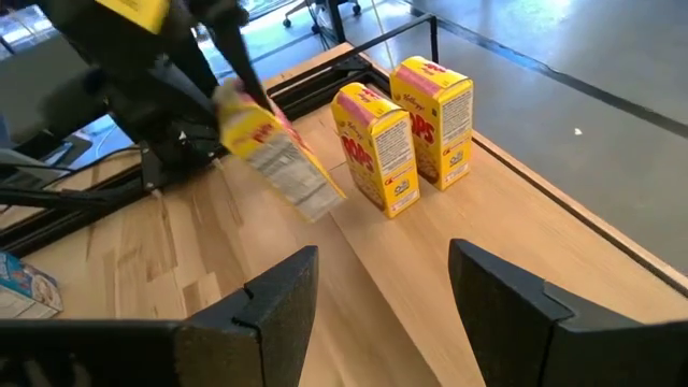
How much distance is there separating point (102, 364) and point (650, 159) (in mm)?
1890

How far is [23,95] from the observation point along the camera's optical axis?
83.0cm

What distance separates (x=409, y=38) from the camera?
101.12 inches

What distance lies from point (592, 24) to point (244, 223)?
8.613 feet

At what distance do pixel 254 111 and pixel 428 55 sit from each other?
2.34m

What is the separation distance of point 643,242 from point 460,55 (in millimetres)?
1552

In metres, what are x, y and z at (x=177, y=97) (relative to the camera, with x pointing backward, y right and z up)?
(-0.239, -0.119, 0.067)

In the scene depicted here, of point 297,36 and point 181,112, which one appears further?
point 297,36

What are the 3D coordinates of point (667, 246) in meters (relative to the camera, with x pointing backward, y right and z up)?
(-1.186, 1.087, -0.182)

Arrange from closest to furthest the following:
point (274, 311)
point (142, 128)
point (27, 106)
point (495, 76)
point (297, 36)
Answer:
point (274, 311) → point (142, 128) → point (27, 106) → point (495, 76) → point (297, 36)

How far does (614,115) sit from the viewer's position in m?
1.63

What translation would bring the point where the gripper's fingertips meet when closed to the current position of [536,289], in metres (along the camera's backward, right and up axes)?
(0.038, 0.028, -0.001)

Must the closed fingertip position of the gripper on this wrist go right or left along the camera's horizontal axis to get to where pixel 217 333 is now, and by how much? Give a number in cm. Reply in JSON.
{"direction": "left", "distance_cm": 2.8}

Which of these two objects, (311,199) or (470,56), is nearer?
(311,199)

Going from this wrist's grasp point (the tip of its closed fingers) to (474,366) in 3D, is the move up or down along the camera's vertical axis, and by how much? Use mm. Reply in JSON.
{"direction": "down", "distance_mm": 117}

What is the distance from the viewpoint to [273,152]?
0.28 metres

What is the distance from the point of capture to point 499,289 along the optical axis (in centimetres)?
7.4

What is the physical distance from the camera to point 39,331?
3.5 cm

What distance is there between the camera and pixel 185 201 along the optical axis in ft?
1.80

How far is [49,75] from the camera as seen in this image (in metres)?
0.87

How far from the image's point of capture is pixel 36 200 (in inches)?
19.97

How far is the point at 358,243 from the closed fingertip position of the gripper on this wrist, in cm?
26.2

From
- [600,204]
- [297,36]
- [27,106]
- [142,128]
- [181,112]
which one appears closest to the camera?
[181,112]

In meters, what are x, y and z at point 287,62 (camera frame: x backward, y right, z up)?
(-2.621, -0.477, 0.987)

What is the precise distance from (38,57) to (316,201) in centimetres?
114.5

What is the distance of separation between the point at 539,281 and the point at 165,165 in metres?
0.61

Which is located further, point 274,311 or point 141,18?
point 141,18
